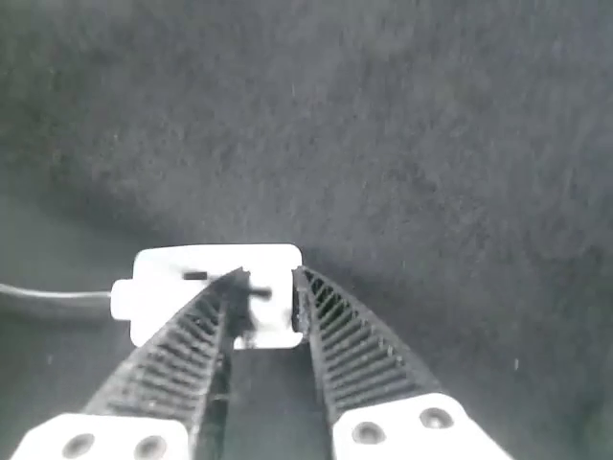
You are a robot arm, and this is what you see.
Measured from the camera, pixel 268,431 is fourteen centimetres away.
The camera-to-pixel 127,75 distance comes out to fourteen centimetres.
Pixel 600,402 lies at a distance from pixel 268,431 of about eleven centimetres.
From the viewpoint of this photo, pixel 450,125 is fourteen centimetres away.
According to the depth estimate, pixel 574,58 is fourteen centimetres from the camera.
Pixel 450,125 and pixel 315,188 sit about five centimetres from each other.
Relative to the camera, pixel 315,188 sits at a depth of fourteen centimetres.
